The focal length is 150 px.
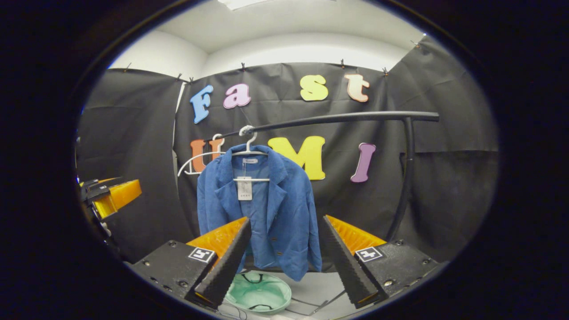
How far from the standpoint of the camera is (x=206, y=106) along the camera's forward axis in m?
0.924

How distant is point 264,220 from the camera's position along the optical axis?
0.486 metres

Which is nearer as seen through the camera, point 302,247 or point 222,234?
point 222,234

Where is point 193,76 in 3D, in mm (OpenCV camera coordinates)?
(-972, -1035, 968)

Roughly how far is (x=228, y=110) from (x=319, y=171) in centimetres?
81.5

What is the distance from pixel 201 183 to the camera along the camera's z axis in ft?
1.453

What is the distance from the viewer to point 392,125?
774 mm

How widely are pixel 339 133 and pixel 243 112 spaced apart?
687 millimetres

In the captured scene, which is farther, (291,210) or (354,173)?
(354,173)

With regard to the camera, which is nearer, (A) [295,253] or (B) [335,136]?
(A) [295,253]

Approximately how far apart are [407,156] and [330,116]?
173mm

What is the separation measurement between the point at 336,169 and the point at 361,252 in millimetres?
861

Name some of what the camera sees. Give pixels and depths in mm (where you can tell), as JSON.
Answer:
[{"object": "black rail", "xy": [338, 117], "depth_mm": 252}, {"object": "blue jacket", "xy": [275, 209], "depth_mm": 421}, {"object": "pale green round hamper", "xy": [258, 293]}, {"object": "white hanger", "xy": [248, 151]}]

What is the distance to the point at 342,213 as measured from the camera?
93.3 cm

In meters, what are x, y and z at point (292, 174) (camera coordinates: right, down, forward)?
(0.022, 0.039, 0.449)

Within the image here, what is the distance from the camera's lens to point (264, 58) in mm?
941

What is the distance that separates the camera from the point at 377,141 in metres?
0.816

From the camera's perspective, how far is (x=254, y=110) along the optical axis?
3.025 ft
